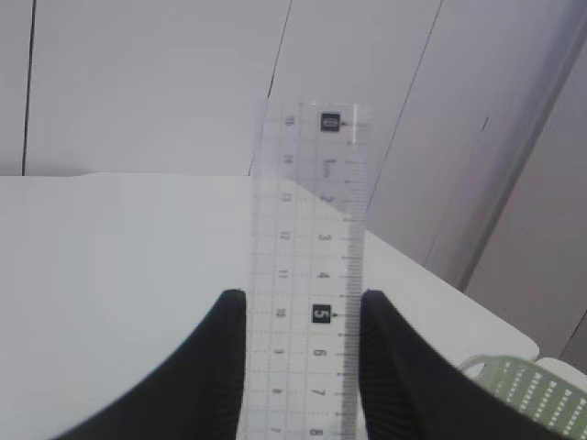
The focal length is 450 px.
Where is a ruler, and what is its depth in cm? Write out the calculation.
Position in the image: (307, 275)
Endpoints: (251, 267), (360, 272)
Size in pixels = sqrt((360 - 251)^2 + (272 - 267)^2) = 109 px
Real size: about 2.8 cm
Depth = focal length * real size / size in pixels = 450 * 2.8 / 109 = 11.6 cm
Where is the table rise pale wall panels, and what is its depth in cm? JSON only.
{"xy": [138, 82], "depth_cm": 72.0}
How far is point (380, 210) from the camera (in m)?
1.25
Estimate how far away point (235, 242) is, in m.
0.64
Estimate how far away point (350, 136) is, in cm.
11.5
